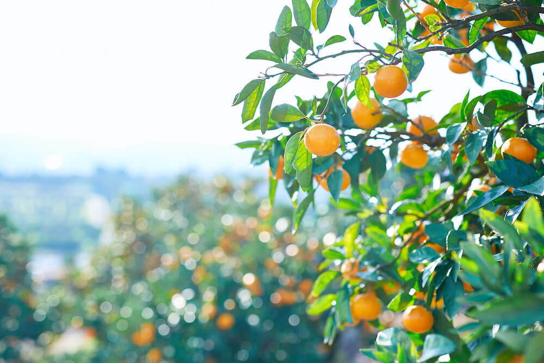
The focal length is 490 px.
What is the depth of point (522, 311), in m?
0.58
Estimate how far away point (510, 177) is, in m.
0.85
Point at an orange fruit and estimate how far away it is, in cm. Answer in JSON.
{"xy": [390, 81], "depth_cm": 85.8}
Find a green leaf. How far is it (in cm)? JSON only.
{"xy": [303, 166], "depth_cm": 92.9}
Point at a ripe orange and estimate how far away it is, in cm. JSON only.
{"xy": [519, 149], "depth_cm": 91.8}
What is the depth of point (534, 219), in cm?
64.1
